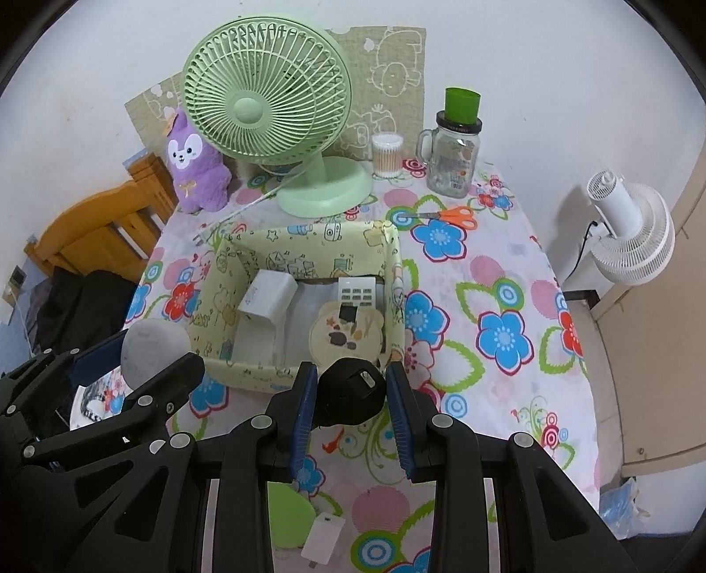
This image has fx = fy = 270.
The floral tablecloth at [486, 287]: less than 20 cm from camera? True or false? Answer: False.
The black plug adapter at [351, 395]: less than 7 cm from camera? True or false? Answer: False.
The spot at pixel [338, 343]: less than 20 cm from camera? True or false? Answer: False.
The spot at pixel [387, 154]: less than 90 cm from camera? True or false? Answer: True.
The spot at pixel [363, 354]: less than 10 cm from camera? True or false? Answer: False.
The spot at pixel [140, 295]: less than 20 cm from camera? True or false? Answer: False.
